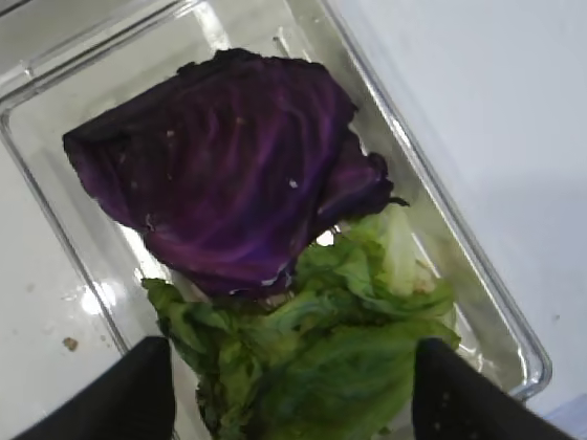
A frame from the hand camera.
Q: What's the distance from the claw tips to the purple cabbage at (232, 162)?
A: 10.2 cm.
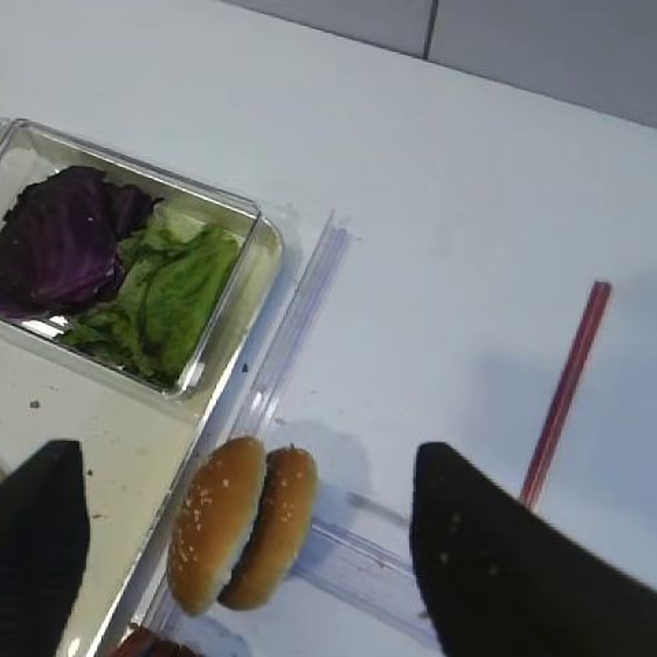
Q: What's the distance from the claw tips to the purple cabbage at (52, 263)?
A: 34.9 cm.
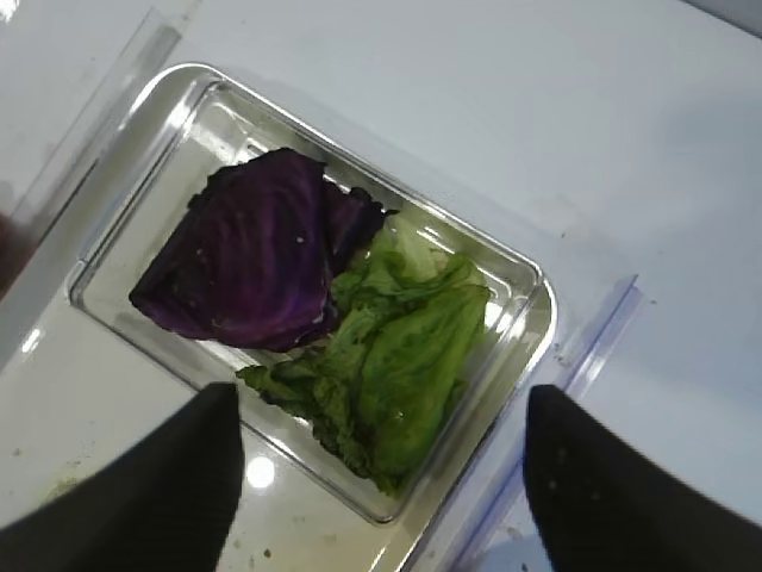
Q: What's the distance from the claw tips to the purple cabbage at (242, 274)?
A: 18.1 cm.
